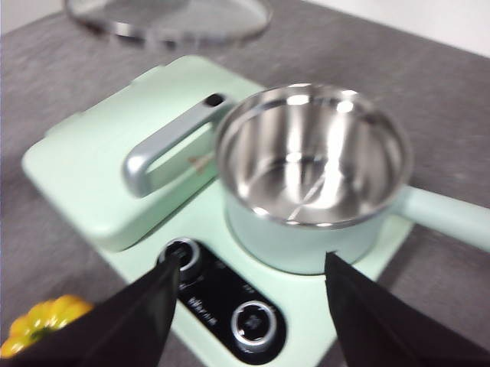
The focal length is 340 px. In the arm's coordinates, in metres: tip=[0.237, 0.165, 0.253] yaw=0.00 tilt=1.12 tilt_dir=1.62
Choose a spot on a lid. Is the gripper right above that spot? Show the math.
Lid: pixel (164, 30)
Where the gripper would land: below the image
Gap right in the image ≈ -0.075 m
Gap up in the image ≈ 0.226 m
Image right, in the arm's axes = (cos(yaw), sin(yaw)) = (cos(0.00), sin(0.00)) = (1.000, 0.000)
Image up, in the arm's axes = (-sin(yaw), cos(yaw)) = (0.000, 1.000)
Move = gap right × image right + gap up × image up = -0.075 × (1.000, 0.000) + 0.226 × (0.000, 1.000) = (-0.075, 0.226) m
New position = tip + move = (0.237, 0.165) + (-0.075, 0.226) = (0.162, 0.391) m
Length of the move = √((-0.075)² + 0.226²) = 0.238 m
Lined up (within 0.02 m)? 0.238 ≥ 0.02, so no
